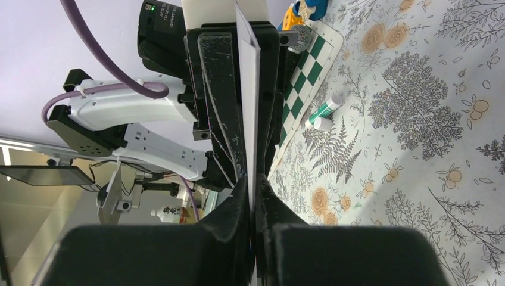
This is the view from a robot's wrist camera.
[request] Sideways adjustment for the green glue stick?
[reply] right by 0.113 m
[request] Give me the depth of the green glue stick.
[reply] 0.374 m
